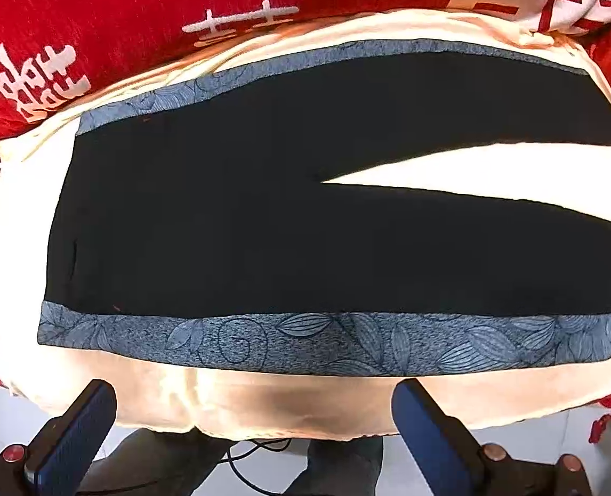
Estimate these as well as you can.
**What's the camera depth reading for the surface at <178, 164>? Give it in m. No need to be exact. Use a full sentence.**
The distance from the camera to the surface at <178, 164> is 0.36 metres.

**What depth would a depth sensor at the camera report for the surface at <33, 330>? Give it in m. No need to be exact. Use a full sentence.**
The camera is separated from the surface at <33, 330> by 0.35 metres.

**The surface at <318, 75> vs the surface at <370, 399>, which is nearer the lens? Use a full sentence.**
Of the surface at <318, 75> and the surface at <370, 399>, nearest the camera position is the surface at <370, 399>.

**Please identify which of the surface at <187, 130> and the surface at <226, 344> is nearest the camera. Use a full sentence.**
Between the surface at <187, 130> and the surface at <226, 344>, the lens is nearest to the surface at <226, 344>.

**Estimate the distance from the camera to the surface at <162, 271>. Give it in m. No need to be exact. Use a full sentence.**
The z-distance from the camera to the surface at <162, 271> is 0.32 metres.

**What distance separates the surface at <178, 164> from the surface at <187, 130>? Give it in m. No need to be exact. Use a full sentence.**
The distance of the surface at <178, 164> from the surface at <187, 130> is about 0.05 metres.

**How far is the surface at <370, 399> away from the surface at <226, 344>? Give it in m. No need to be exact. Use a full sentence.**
The vector from the surface at <370, 399> to the surface at <226, 344> has a length of 0.15 metres.

